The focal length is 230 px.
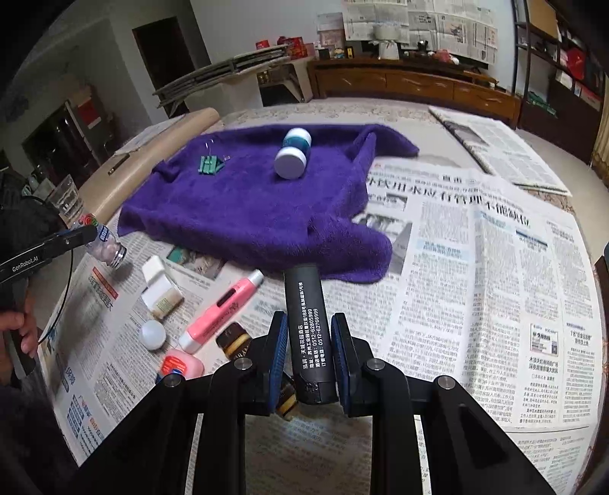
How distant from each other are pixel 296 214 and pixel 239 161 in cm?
16.8

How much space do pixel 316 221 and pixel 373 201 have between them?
94 mm

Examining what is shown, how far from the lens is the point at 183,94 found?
1142 mm

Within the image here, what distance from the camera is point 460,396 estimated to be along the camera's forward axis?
54mm

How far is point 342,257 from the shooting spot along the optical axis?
163 millimetres

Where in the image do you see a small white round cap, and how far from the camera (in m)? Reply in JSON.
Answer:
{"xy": [152, 334], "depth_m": 0.153}

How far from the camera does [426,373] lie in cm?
12.4

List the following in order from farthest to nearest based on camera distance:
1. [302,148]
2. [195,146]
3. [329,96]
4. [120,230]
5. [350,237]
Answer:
[329,96] → [195,146] → [120,230] → [302,148] → [350,237]

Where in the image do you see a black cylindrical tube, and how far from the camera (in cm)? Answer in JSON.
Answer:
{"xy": [308, 327], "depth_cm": 11.3}

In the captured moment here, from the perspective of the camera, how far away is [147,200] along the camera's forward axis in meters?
0.294

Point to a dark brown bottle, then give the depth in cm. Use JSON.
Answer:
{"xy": [233, 341], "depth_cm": 15.2}

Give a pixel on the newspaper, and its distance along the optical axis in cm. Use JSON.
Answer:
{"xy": [475, 274], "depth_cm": 15.5}

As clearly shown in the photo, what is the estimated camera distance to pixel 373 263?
16.7 centimetres

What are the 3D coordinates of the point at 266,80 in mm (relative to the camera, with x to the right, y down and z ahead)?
(-399, -1672, 1696)

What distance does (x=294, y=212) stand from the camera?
227 millimetres

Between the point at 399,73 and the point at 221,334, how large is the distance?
2064mm

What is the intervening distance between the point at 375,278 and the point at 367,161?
13.2 cm

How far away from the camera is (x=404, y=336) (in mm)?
143

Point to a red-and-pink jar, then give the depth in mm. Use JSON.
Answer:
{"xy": [181, 364], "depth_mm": 137}

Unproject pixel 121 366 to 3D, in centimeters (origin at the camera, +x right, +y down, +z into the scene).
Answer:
(-18.5, 10.5, 15.8)

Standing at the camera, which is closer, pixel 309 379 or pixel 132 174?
pixel 309 379

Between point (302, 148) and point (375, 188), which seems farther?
point (302, 148)
